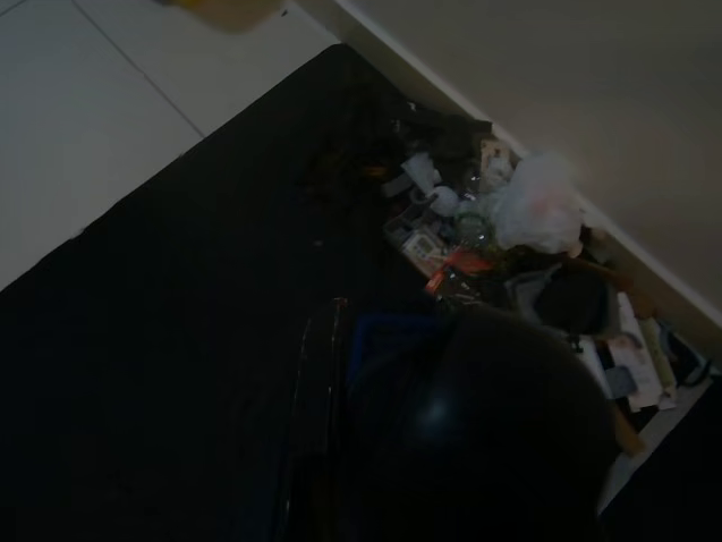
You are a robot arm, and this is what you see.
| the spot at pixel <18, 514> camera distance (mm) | 588 |
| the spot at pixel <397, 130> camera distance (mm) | 713 |
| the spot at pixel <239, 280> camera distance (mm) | 680 |
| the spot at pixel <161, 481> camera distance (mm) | 611 |
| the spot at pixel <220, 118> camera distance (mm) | 757 |
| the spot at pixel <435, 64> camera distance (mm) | 665 |
